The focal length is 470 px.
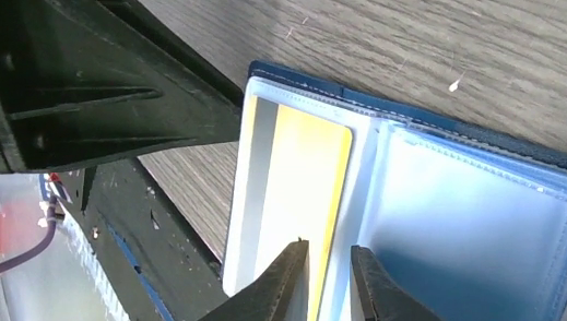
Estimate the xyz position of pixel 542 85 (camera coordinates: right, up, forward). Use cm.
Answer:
(6.3, 1.8, 11.1)

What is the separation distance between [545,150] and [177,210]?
21.3cm

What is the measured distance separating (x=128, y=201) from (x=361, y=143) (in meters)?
0.227

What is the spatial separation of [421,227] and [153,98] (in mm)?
107

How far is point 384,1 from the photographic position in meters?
0.149

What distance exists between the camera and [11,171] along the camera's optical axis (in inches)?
6.86

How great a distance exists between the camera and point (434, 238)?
0.125m

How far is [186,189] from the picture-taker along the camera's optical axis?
10.36 inches

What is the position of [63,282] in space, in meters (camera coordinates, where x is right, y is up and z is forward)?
(-0.207, -0.116, 0.462)

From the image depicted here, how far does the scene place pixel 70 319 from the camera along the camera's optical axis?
0.455 metres

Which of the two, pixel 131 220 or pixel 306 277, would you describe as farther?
pixel 131 220

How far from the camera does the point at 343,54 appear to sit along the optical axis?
0.538 feet

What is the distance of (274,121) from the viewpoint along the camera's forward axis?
0.172m

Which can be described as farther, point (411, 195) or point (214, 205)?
point (214, 205)

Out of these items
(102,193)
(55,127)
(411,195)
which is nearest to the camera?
(411,195)

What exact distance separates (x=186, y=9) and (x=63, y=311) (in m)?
0.354

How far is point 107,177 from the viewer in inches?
14.00

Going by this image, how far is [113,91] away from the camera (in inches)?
6.84

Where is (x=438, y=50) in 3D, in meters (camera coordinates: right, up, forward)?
(0.045, 0.031, 0.134)

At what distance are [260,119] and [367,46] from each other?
0.155ft

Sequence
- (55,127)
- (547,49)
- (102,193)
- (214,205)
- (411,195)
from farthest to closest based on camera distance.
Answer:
(102,193) → (214,205) → (55,127) → (411,195) → (547,49)

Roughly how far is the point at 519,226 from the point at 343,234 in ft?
0.193

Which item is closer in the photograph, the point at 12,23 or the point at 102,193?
the point at 12,23
